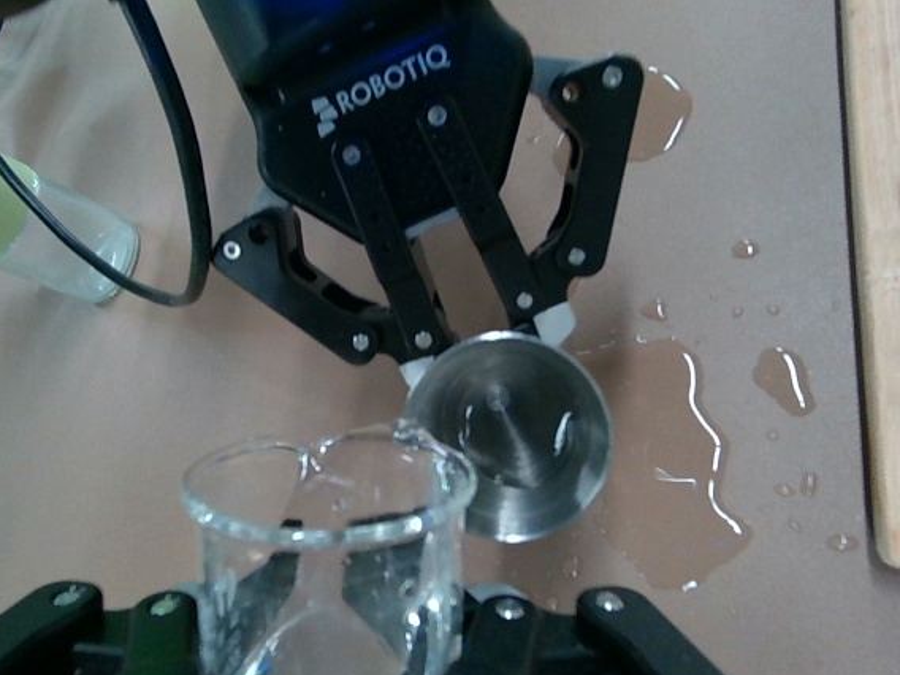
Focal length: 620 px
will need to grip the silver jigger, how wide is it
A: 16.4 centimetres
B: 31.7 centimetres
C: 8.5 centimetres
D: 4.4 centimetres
D
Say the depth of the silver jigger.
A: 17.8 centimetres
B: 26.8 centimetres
A
